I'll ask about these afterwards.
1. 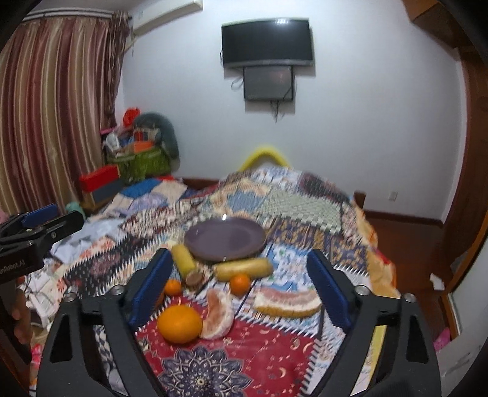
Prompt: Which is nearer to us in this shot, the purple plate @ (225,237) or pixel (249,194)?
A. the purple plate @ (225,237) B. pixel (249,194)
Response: A. the purple plate @ (225,237)

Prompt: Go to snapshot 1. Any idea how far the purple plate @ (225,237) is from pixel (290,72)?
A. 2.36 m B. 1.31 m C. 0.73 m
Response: B. 1.31 m

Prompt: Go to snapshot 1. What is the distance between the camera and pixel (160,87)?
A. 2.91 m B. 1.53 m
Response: B. 1.53 m

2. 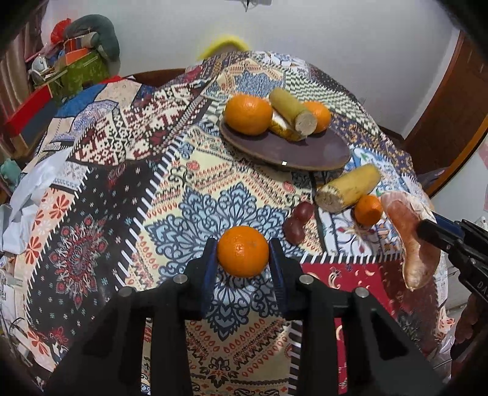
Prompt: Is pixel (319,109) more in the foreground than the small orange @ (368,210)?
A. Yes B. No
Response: B. No

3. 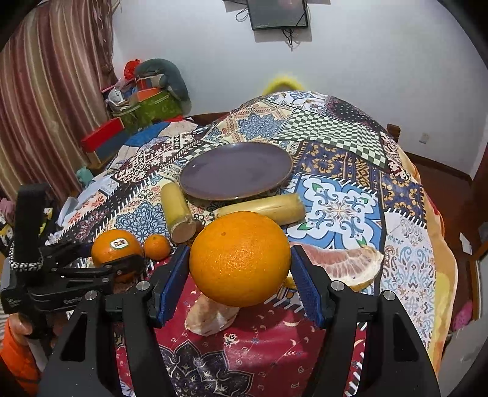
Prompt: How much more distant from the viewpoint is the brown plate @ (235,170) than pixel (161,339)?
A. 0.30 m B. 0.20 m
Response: B. 0.20 m

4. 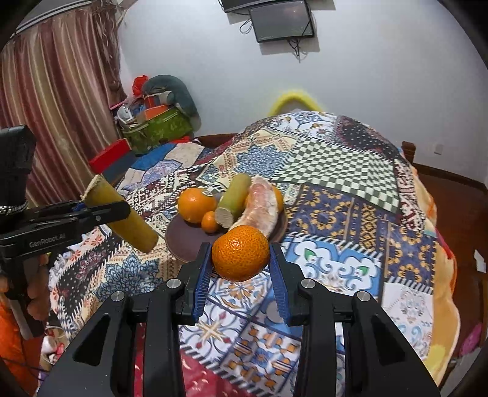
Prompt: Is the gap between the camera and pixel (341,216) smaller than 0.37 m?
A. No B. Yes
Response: B. Yes

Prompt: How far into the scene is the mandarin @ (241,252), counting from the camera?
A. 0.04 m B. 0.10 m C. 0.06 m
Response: B. 0.10 m

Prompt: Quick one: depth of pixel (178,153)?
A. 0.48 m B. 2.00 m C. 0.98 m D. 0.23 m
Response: C. 0.98 m

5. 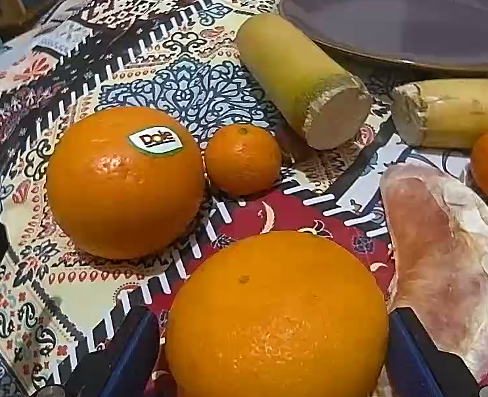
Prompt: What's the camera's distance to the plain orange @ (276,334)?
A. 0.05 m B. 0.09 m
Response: B. 0.09 m

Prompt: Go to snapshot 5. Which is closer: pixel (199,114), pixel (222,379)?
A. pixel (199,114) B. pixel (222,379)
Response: B. pixel (222,379)

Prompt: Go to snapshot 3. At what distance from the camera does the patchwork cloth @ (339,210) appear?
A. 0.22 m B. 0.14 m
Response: A. 0.22 m

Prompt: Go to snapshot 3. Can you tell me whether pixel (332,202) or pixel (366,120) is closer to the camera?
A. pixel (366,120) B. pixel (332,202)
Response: B. pixel (332,202)

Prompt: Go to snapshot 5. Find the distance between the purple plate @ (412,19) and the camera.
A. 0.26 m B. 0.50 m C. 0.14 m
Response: A. 0.26 m

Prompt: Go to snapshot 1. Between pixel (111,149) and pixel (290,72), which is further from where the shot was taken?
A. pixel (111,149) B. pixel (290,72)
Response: A. pixel (111,149)

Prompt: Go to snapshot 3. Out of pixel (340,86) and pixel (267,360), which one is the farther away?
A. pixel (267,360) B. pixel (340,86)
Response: B. pixel (340,86)

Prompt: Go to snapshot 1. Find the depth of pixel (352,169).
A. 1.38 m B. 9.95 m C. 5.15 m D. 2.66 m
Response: A. 1.38 m

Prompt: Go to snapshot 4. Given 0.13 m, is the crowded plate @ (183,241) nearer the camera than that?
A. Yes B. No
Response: B. No

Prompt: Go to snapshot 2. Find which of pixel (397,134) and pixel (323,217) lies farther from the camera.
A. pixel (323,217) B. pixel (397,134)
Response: B. pixel (397,134)

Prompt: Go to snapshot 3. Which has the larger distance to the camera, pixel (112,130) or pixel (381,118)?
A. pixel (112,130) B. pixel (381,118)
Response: B. pixel (381,118)

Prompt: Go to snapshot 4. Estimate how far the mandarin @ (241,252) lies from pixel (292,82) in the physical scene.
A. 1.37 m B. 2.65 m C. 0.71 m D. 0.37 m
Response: A. 1.37 m

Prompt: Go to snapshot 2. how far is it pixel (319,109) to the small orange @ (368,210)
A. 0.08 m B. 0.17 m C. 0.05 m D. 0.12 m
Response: B. 0.17 m

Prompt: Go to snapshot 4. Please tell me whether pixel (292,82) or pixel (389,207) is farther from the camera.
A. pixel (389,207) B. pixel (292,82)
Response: B. pixel (292,82)

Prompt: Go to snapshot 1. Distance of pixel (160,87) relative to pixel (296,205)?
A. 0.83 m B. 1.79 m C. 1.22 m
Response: B. 1.79 m

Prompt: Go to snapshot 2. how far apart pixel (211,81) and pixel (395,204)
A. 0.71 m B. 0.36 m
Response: B. 0.36 m

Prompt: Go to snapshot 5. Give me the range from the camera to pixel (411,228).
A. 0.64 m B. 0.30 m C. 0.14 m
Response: C. 0.14 m

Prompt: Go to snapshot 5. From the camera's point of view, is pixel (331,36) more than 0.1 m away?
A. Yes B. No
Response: A. Yes

